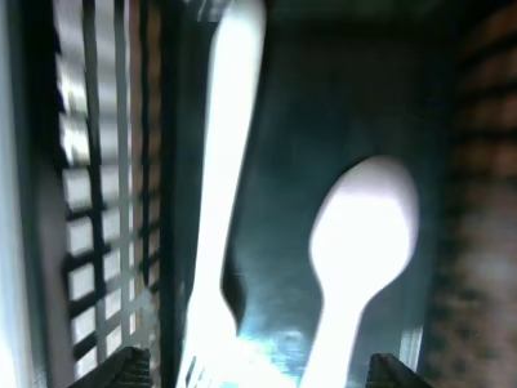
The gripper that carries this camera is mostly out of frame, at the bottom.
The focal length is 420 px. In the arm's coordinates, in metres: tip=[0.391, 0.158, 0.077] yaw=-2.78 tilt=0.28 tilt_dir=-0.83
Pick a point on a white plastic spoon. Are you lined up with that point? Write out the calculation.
White plastic spoon: at (360, 223)
Going straight down, the gripper lands at: (278, 276)
Offset right in the picture ≈ 0.034 m
Offset up in the picture ≈ 0.024 m
Picture right, in the arm's axes = (cos(yaw), sin(yaw)) = (cos(-2.78), sin(-2.78)) = (-0.935, -0.354)
Picture up, in the arm's axes = (-sin(yaw), cos(yaw)) = (0.354, -0.935)
Move = offset right * picture right + offset up * picture up = 0.034 * (-0.935, -0.354) + 0.024 * (0.354, -0.935) = (-0.023, -0.034) m
Goal = tip + move = (0.391, 0.158) + (-0.023, -0.034) = (0.368, 0.124) m
Length of the move = sqrt((-0.023)^2 + (-0.034)^2) = 0.041 m
Lined up (within 0.02 m)? 0.041 >= 0.02, so no
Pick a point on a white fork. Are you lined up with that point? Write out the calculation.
White fork: at (240, 31)
Going straight down, the gripper lands at: (278, 276)
Offset right in the picture ≈ -0.016 m
Offset up in the picture ≈ 0.099 m
Picture right, in the arm's axes = (cos(yaw), sin(yaw)) = (cos(-2.78), sin(-2.78)) = (-0.935, -0.354)
Picture up, in the arm's axes = (-sin(yaw), cos(yaw)) = (0.354, -0.935)
Move = offset right * picture right + offset up * picture up = -0.016 * (-0.935, -0.354) + 0.099 * (0.354, -0.935) = (0.050, -0.087) m
Goal = tip + move = (0.391, 0.158) + (0.050, -0.087) = (0.441, 0.071) m
Length of the move = sqrt(0.050^2 + (-0.087)^2) = 0.100 m
Lined up (within 0.02 m)? 0.100 >= 0.02, so no
